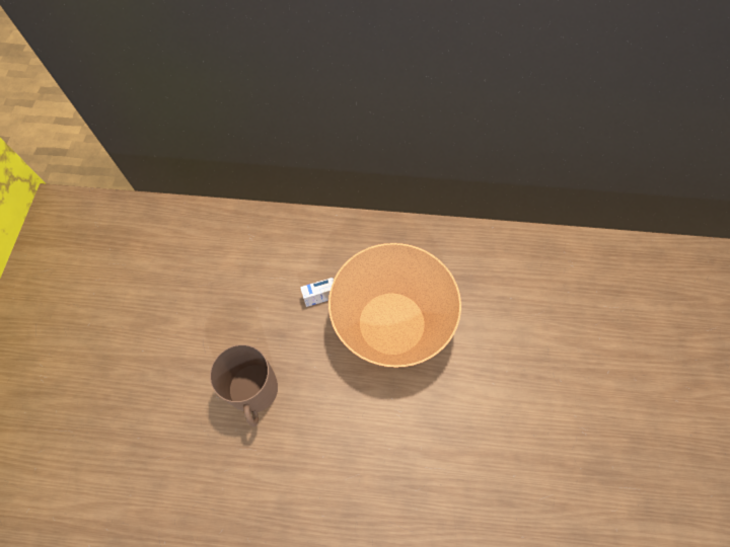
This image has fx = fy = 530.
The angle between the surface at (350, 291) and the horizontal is 65°.
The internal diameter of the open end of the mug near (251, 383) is 95 mm.
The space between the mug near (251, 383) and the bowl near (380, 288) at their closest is 127 mm.
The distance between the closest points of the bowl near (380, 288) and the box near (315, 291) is 30 mm.
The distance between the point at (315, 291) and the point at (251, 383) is 213 mm.
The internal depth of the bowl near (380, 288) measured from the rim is 117 mm.
